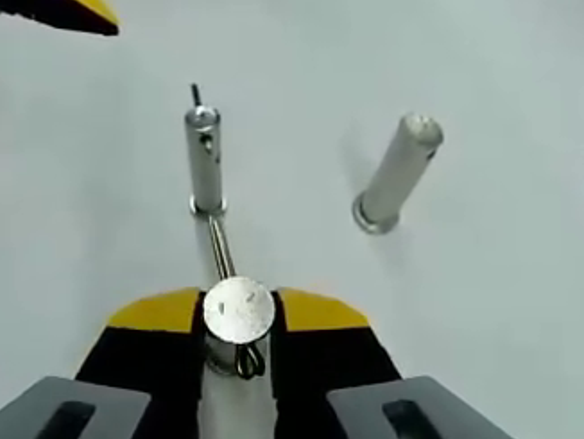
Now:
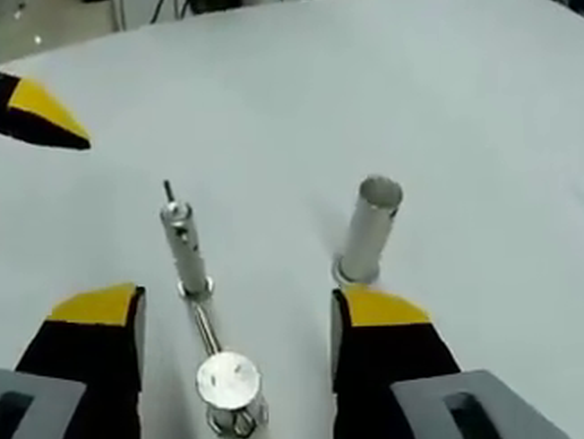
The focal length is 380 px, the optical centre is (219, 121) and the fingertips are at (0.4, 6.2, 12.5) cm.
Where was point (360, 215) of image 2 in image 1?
[395, 152]
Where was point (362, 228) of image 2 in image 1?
[394, 166]
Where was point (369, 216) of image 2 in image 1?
[405, 154]
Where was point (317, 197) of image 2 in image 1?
[346, 130]
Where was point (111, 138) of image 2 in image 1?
[141, 38]
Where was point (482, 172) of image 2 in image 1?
[511, 138]
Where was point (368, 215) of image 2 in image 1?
[403, 152]
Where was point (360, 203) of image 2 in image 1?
[397, 138]
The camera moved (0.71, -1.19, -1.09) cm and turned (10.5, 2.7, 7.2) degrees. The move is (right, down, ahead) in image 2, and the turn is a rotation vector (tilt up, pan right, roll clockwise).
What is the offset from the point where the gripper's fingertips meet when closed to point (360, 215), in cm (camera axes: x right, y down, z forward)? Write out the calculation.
Same point in image 1: (395, 152)
Lens distortion: too large to triangulate
Depth ≈ 15.5 cm
Right of the camera ≈ 6.2 cm
Down from the camera ≈ 4.1 cm
Offset = (right, down, depth) − fingertips = (6.2, 4.1, 15.5) − (0.4, 6.2, 12.5) = (5.8, -2.1, 3.0) cm
Between the fingers? no
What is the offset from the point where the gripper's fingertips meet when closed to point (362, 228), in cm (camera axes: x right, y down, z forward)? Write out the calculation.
Same point in image 1: (394, 166)
Lens distortion: too large to triangulate
Depth ≈ 15.6 cm
Right of the camera ≈ 6.4 cm
Down from the camera ≈ 4.8 cm
Offset = (right, down, depth) − fingertips = (6.4, 4.8, 15.6) − (0.4, 6.2, 12.5) = (6.0, -1.4, 3.1) cm
Between the fingers? no
